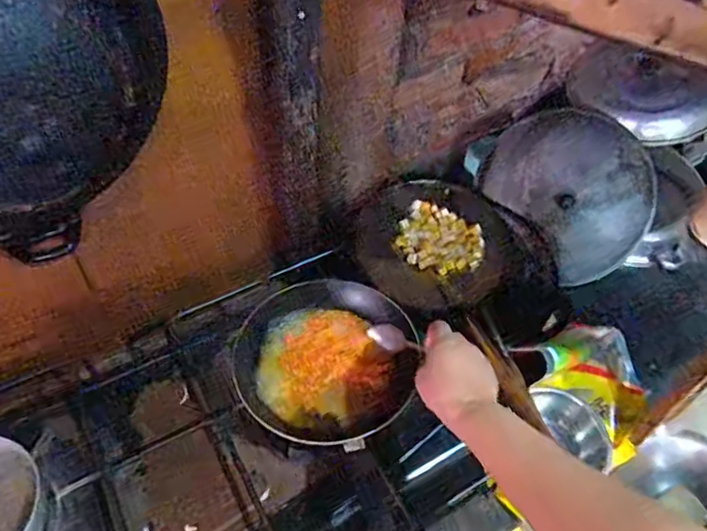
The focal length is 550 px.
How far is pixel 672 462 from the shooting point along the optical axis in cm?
124.5

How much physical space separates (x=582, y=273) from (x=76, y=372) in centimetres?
83.8

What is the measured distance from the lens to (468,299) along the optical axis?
89.5 cm

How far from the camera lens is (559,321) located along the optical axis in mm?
887

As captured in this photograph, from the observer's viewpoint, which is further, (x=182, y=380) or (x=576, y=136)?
(x=576, y=136)

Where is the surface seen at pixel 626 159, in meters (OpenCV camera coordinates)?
(0.479, -0.185, 0.946)

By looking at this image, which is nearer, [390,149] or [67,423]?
[67,423]

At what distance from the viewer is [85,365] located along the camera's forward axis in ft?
2.491

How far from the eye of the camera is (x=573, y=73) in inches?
41.78

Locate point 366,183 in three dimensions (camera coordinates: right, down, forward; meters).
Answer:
(0.024, -0.145, 0.964)

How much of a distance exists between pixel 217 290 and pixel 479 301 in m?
0.413

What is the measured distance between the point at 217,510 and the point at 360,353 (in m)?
0.257

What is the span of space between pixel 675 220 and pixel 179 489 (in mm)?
1089

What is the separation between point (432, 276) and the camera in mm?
933

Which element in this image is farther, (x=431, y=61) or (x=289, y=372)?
(x=431, y=61)

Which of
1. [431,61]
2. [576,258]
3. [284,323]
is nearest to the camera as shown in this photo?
[284,323]

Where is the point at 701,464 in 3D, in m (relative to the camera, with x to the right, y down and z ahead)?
(0.790, 0.452, 1.218)

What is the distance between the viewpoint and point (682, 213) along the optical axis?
1.130m

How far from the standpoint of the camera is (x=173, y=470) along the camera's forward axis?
67.8 centimetres

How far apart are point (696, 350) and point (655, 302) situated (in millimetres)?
133

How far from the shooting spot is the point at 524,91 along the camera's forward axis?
105.5 centimetres

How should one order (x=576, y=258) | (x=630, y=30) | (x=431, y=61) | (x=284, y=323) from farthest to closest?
1. (x=576, y=258)
2. (x=431, y=61)
3. (x=284, y=323)
4. (x=630, y=30)

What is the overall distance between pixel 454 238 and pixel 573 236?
215mm
